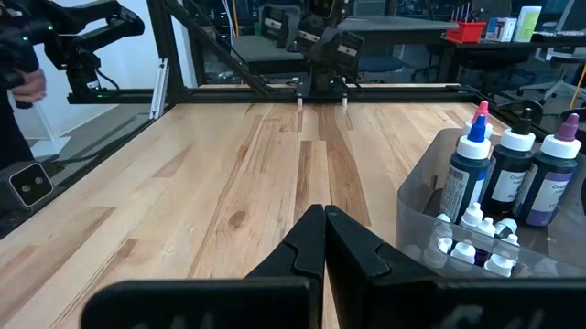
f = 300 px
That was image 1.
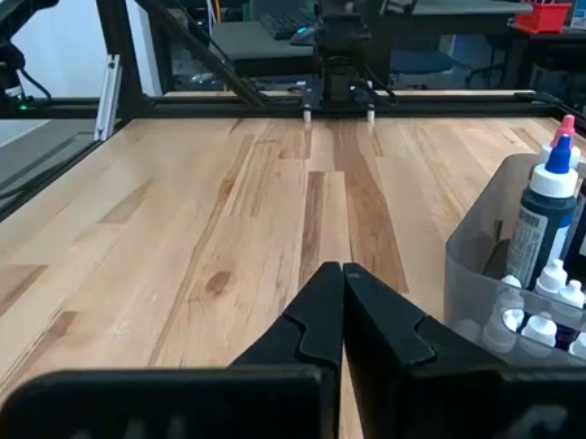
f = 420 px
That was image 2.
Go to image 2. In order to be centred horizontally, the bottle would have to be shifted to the left.
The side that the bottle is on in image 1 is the right.
